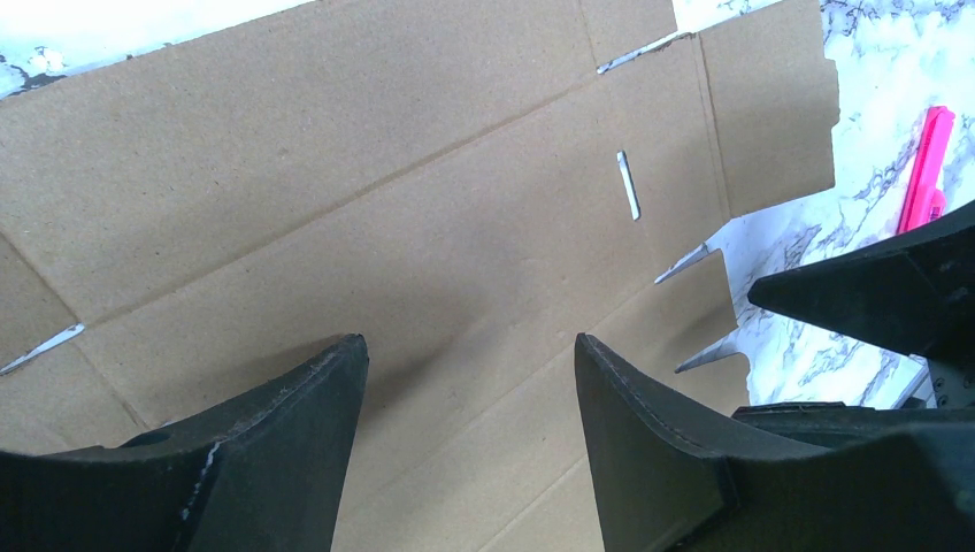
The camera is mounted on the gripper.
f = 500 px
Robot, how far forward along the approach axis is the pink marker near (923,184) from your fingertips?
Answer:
189 millimetres
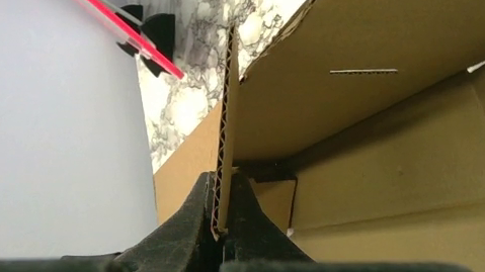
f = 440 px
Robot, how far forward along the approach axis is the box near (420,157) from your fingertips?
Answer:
32 millimetres
